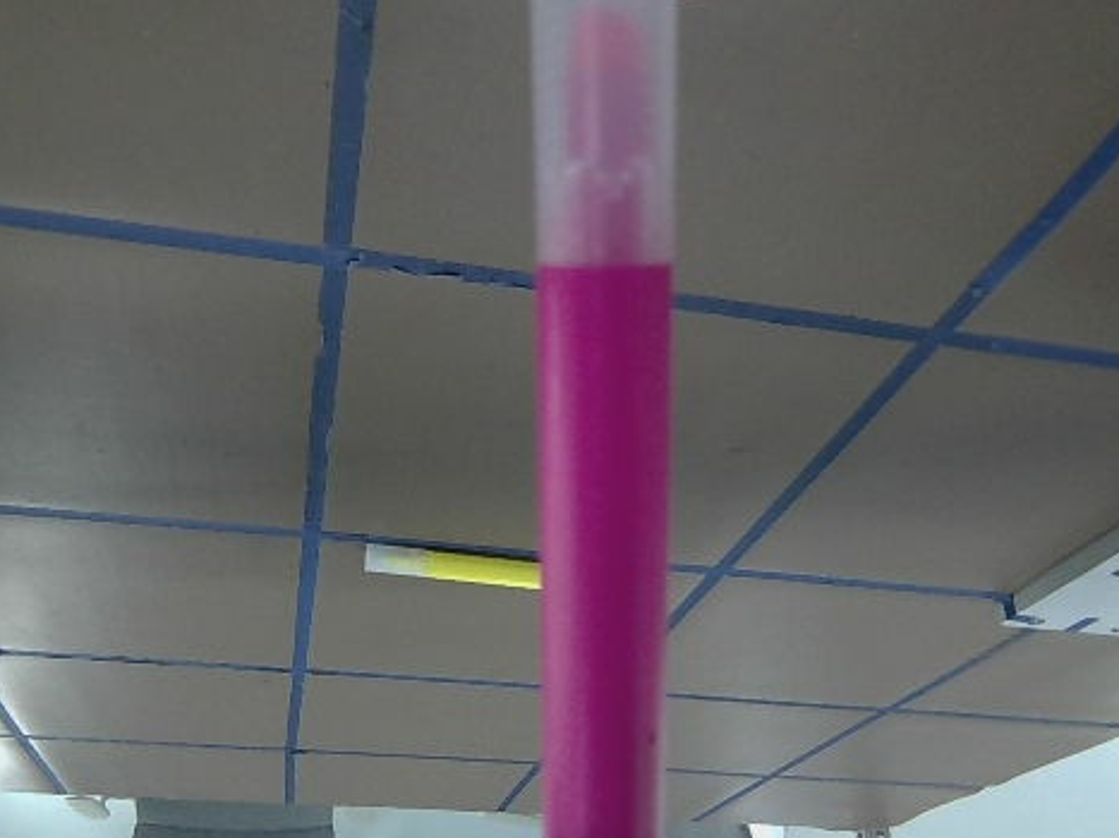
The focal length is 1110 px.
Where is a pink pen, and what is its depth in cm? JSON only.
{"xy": [600, 3], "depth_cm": 11.1}
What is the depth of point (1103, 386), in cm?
48.0
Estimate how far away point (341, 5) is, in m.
0.310
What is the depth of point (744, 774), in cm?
110.8
